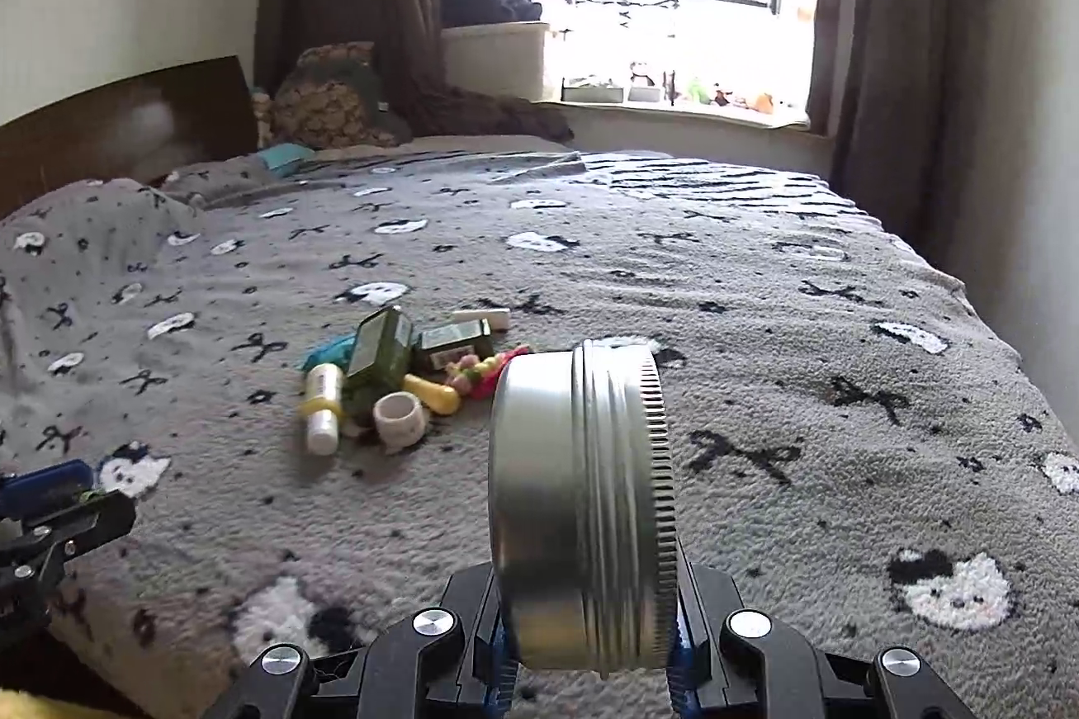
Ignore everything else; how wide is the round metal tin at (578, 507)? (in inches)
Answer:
1.1 in
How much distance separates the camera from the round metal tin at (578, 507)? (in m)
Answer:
0.078 m
